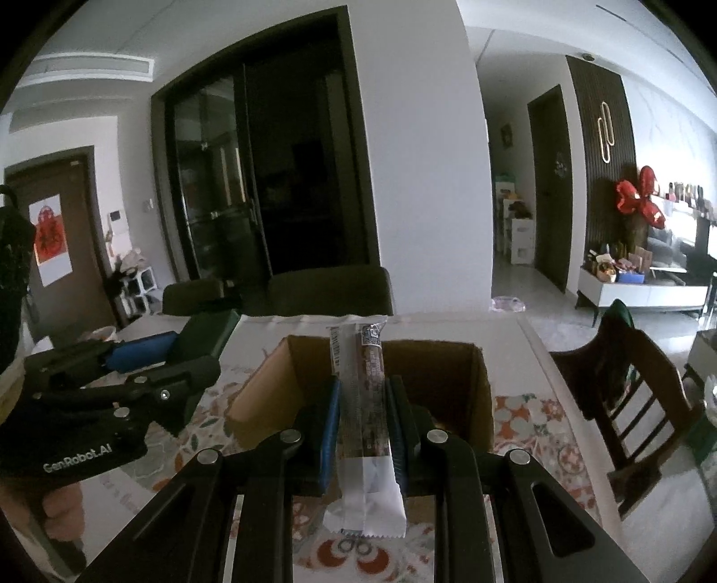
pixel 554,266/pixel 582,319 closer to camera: Pixel 582,319.
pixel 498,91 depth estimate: 2.40 m.
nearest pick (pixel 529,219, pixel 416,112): Pixel 416,112.
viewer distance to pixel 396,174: 1.22 m.
